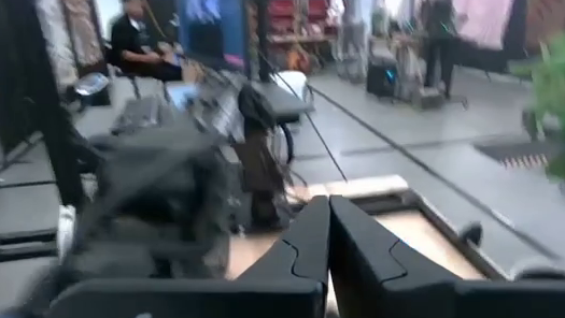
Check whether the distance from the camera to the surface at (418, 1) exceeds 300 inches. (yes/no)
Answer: No
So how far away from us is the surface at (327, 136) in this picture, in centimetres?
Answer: 382.4 centimetres
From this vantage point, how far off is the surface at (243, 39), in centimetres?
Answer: 94.5 centimetres
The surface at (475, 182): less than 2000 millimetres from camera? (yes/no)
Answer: No
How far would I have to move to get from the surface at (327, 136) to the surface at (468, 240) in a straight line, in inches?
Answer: 124.7 inches
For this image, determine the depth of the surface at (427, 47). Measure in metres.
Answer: 4.759 metres
